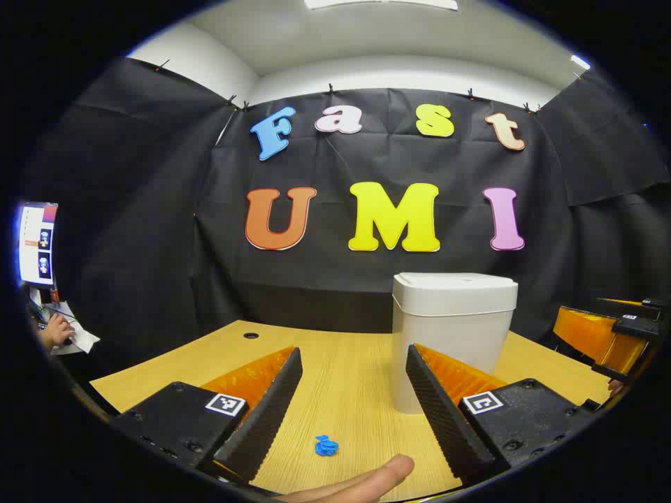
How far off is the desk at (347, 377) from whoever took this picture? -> 425 millimeters
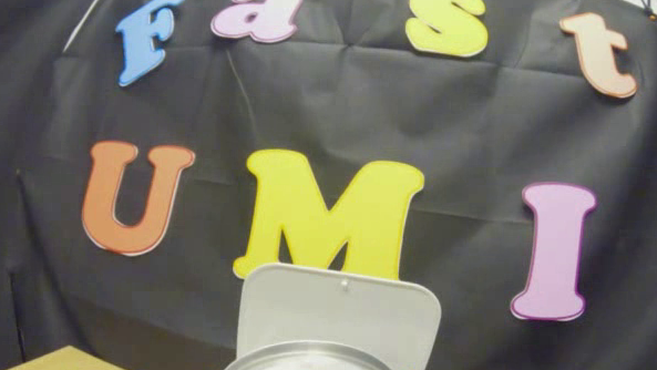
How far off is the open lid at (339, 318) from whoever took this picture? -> 302 millimeters
